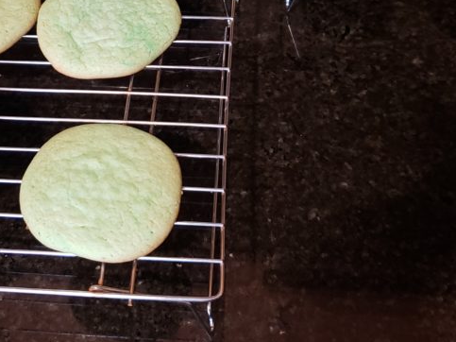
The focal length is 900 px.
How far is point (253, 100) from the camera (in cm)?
62.0
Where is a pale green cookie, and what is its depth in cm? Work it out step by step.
Pixel: (102, 192)
Endpoints: (19, 198), (181, 188)
Apparent size = sqrt((181 - 19)**2 + (198 - 188)**2) = 162 px
True size ~ 9.7 cm
Depth = focal length * true size / apparent size = 900 * 9.7 / 162 = 53.9 cm
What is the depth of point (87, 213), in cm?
52.6
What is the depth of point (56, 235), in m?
0.521
